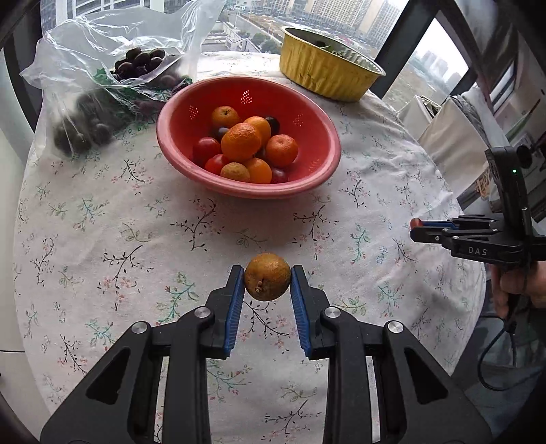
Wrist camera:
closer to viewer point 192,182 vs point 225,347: point 225,347
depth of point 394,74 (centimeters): 56.5
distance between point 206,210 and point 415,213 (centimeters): 31.0
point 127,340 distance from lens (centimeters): 5.6
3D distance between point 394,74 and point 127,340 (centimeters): 96.6
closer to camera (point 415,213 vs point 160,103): point 160,103
